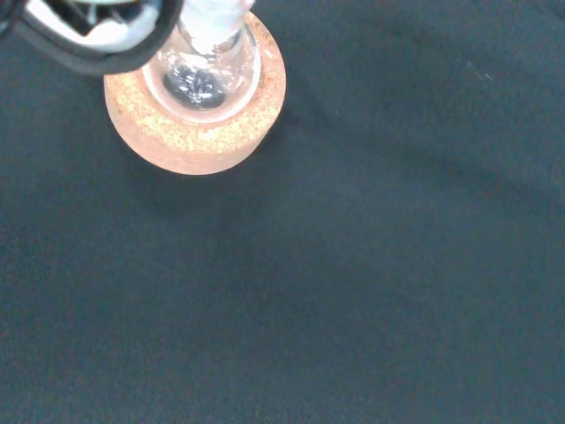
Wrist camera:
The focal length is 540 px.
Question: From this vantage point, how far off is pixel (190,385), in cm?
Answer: 23.1

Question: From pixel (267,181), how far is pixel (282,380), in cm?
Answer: 9.3

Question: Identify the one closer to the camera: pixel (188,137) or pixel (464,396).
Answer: pixel (188,137)

